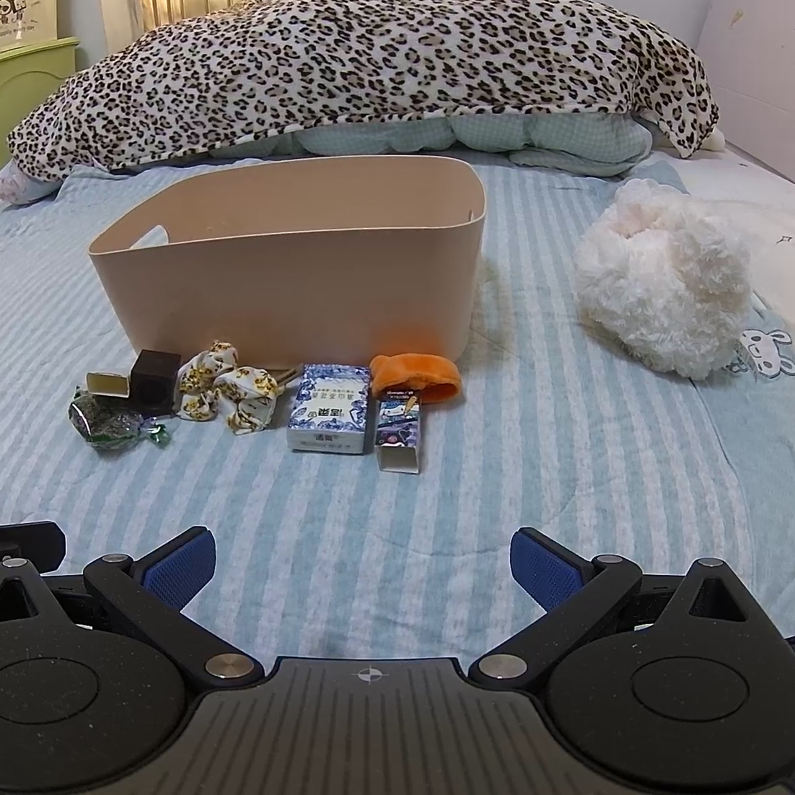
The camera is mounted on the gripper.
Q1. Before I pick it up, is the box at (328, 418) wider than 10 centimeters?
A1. No.

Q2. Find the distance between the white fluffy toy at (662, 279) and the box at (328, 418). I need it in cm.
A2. 27.9 centimeters.

